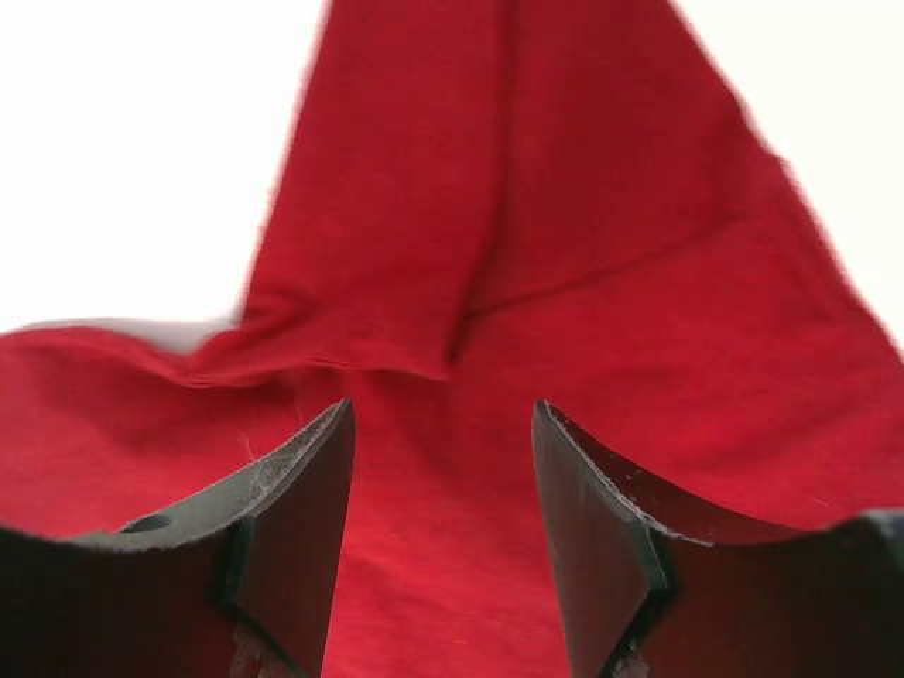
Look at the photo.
With the gripper as reference, the red cloth seen at (531, 205) sits to the right.
The along-axis distance from the fingertips to the red cloth seen at (531, 205) works out to 2 in.
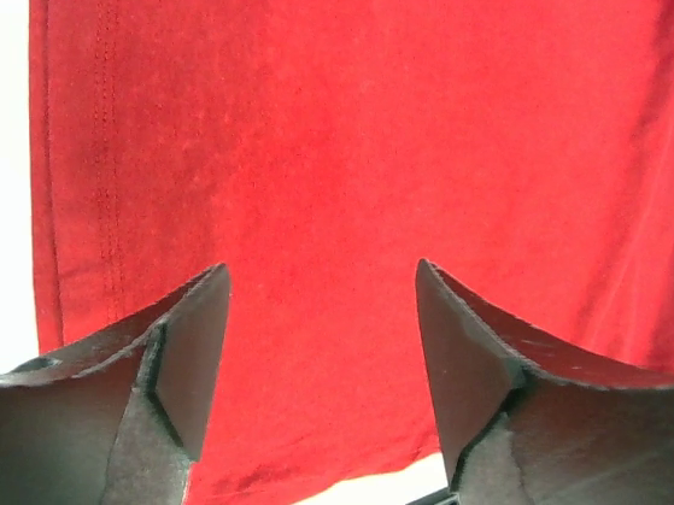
The along-axis distance from the fingertips to the red cloth seen at (311, 107) works out to 4 in.
